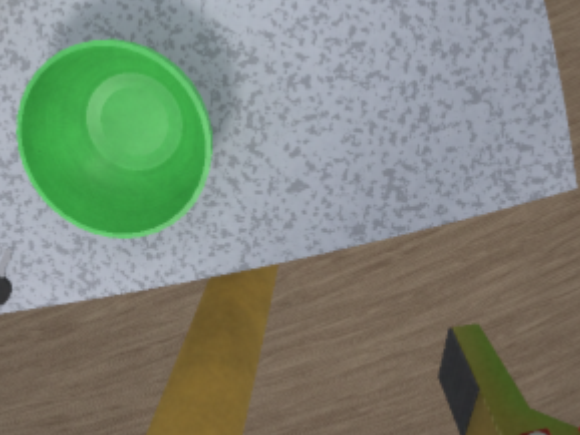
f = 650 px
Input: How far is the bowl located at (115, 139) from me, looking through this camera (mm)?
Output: 386 mm
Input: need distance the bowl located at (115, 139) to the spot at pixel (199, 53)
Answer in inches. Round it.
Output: 3 in
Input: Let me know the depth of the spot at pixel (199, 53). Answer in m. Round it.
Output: 0.37 m
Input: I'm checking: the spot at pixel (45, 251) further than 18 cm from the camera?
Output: yes
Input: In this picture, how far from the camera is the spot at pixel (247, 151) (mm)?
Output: 388 mm
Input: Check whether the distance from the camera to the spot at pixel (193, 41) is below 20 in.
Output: yes
